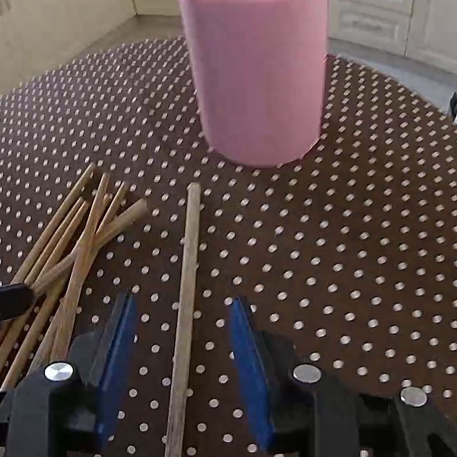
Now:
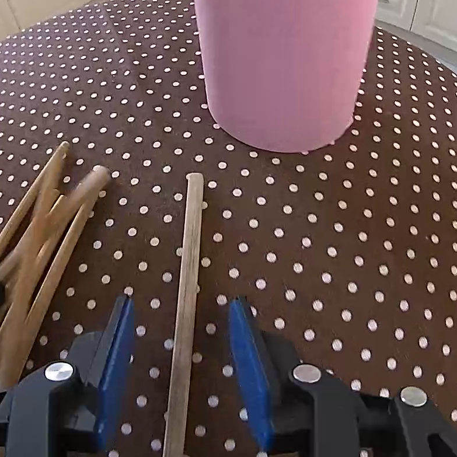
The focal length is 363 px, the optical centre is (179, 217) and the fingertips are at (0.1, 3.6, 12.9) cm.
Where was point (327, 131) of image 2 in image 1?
[295, 149]
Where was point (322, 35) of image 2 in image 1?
[283, 75]
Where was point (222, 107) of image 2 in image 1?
[214, 136]
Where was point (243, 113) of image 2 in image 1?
[231, 139]
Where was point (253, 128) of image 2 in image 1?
[238, 150]
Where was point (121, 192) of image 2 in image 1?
[136, 201]
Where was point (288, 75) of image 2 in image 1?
[260, 107]
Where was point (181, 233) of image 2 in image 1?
[183, 229]
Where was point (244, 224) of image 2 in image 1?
[233, 224]
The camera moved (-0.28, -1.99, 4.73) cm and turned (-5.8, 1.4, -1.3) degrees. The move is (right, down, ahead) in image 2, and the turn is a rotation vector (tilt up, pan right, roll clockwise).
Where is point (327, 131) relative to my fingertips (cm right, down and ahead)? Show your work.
Match in image 1: (295, 149)
Lens distortion: too large to triangulate
Depth by eye ~ 15.3 cm
Right of the camera ~ 6.8 cm
Down from the camera ~ -4.0 cm
From the fingertips = (right, down, depth) - fingertips = (6.8, -4.0, 15.3) - (0.1, 3.6, 12.9) = (6.7, -7.6, 2.4) cm
If I closed now, would that point be between the fingertips? no
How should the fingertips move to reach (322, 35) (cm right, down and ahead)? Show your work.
Match in image 1: (283, 75)
Lens distortion: too large to triangulate
Depth by eye ~ 11.0 cm
Right of the camera ~ 5.1 cm
Down from the camera ~ -6.5 cm
From the fingertips = (right, down, depth) - fingertips = (5.1, -6.5, 11.0) - (0.1, 3.6, 12.9) = (5.0, -10.1, -1.9) cm
If I closed now, would that point be between the fingertips? no
